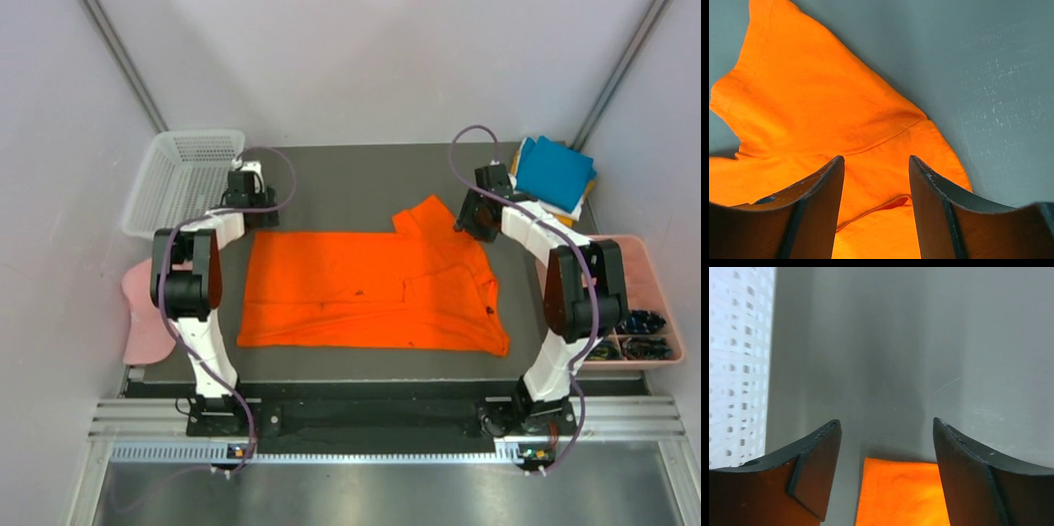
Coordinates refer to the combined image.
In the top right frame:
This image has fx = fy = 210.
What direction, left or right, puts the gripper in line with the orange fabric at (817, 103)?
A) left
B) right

A) left

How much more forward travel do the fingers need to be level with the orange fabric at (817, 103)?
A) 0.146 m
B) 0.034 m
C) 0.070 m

C) 0.070 m

